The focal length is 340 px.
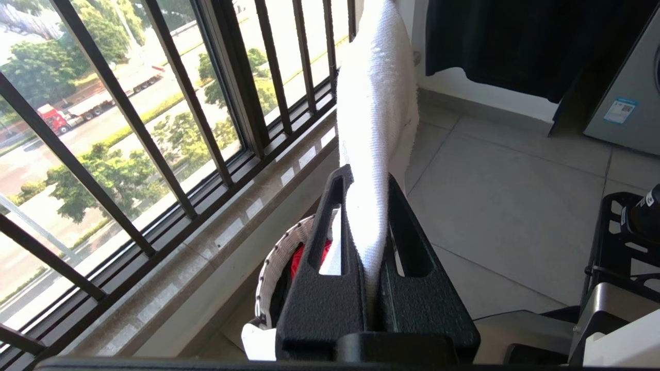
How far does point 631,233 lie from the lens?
1.806 ft

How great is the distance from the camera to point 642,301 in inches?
18.71

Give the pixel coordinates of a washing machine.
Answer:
(624, 93)

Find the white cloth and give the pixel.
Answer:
(373,103)

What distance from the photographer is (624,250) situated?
1.792 ft
